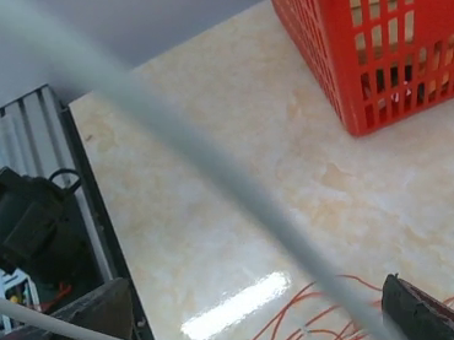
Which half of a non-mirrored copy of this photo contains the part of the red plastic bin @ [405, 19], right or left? Right
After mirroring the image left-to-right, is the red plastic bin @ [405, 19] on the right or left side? Left
